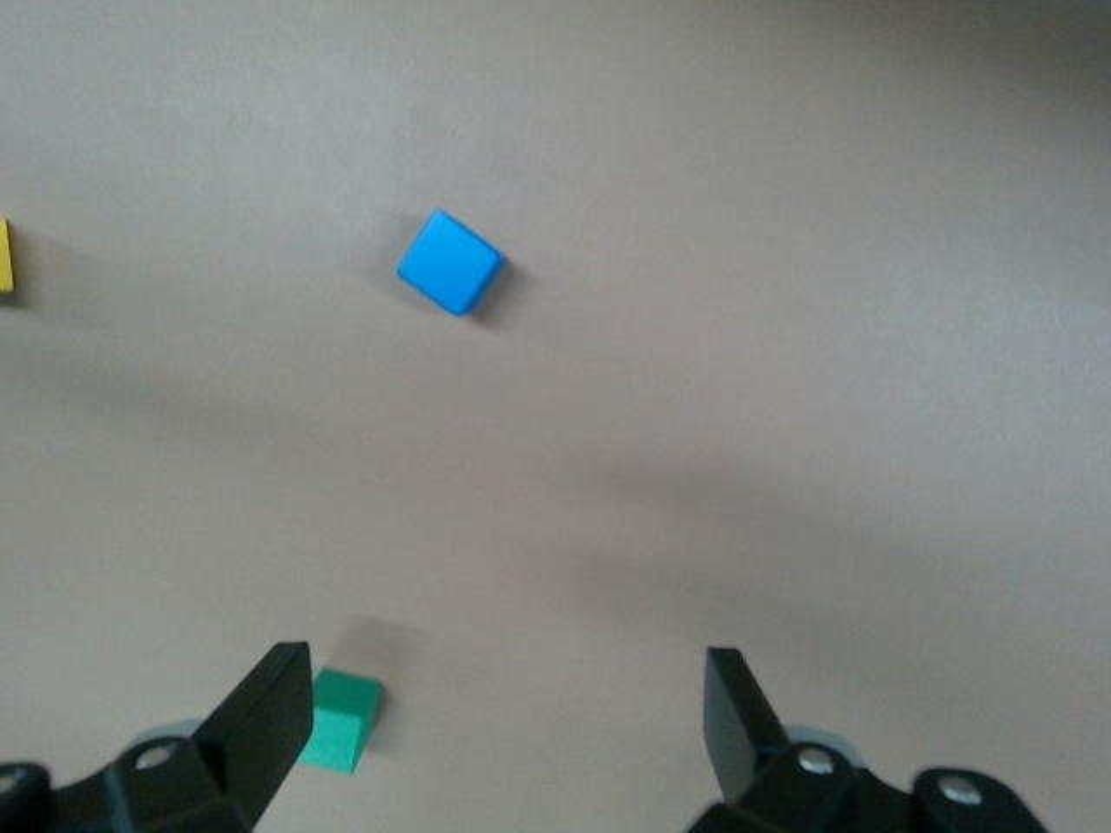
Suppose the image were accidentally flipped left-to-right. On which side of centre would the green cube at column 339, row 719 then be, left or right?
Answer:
right
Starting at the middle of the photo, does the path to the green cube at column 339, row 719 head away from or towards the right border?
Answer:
away from
